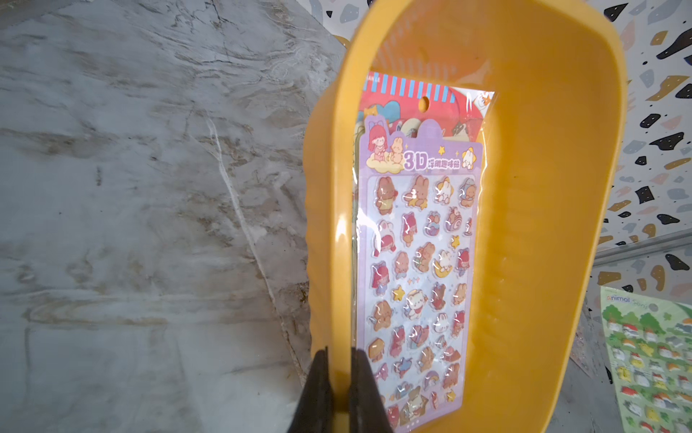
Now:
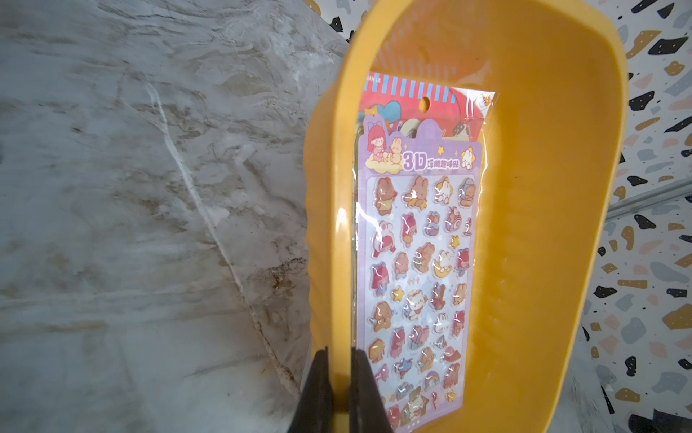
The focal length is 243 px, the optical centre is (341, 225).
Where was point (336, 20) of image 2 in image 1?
hidden
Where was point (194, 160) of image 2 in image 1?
[241, 184]
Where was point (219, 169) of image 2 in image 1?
[260, 193]
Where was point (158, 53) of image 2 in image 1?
[217, 93]
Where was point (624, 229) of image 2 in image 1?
[654, 268]
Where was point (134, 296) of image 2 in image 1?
[189, 300]
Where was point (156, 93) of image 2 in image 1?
[214, 127]
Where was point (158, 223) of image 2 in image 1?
[210, 238]
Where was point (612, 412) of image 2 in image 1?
out of view
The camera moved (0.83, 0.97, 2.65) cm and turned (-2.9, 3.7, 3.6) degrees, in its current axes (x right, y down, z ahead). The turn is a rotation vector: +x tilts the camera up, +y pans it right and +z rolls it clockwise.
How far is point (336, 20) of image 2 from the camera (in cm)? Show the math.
Match in image 1: hidden, so can't triangulate
Estimated depth ≈ 46.5 cm
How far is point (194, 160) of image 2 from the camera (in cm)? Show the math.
Match in image 1: (241, 184)
Lens distortion: small
Without the rotation = (241, 184) rotated by (2.9, -3.7, -3.6) degrees = (218, 177)
Disparity in x = 218 − 194 = 24 px
Pixels from centre = 218 − 341 = -123 px
Depth = (focal length × move right − pixels from centre × move ahead) / disparity = (243 × 0.83 − (-123) × 2.65) / 24 = (201.69 − (-325.95)) / 24 = 527.64 / 24 = 22.0 cm
